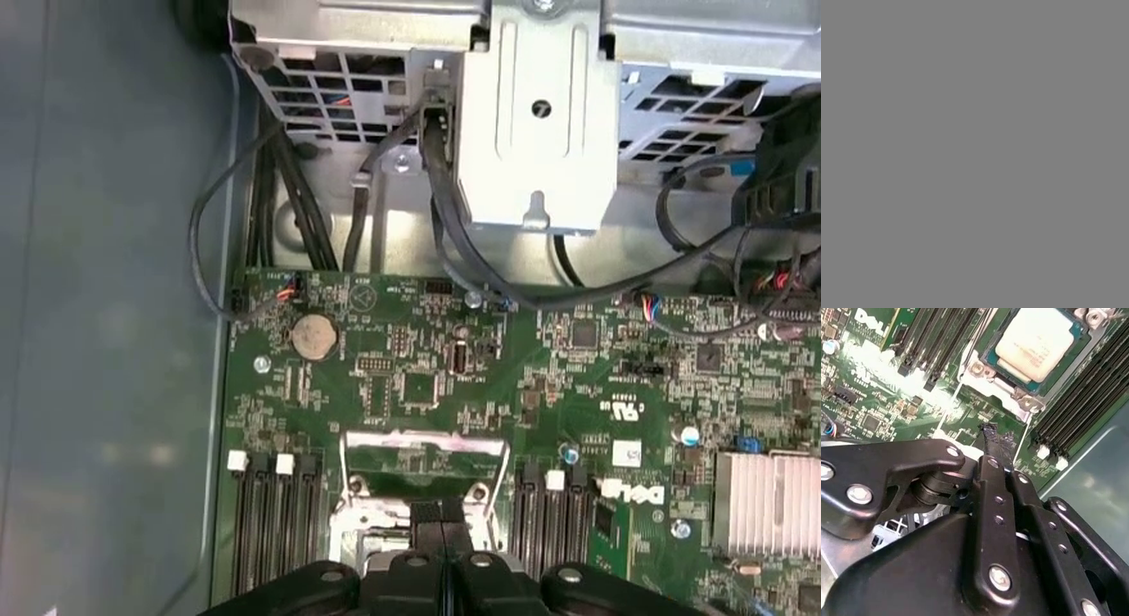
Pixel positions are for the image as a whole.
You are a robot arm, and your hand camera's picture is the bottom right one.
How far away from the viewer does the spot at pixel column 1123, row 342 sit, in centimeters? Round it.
Roughly 19 centimeters.
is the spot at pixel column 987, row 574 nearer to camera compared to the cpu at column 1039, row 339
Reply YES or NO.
YES.
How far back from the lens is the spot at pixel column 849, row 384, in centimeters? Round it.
Roughly 21 centimeters.
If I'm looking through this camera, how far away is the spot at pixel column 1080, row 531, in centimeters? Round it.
Roughly 11 centimeters.
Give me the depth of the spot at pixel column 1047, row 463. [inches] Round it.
Roughly 10 inches.
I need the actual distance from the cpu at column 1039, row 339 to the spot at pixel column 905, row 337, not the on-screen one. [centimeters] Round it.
Roughly 9 centimeters.
